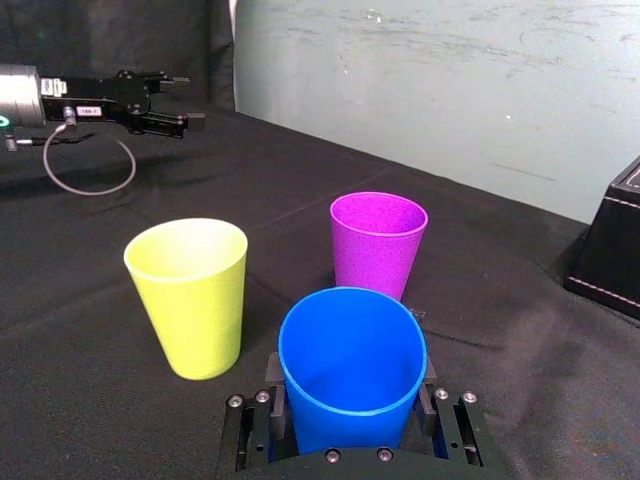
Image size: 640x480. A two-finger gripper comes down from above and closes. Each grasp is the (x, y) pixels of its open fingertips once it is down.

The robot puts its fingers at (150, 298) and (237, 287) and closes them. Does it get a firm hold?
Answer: No

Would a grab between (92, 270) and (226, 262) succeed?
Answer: No

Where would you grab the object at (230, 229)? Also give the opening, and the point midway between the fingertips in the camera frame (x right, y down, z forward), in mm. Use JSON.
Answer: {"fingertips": [[114, 303], [267, 276]], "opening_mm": 85, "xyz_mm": [-74, 25, 226]}

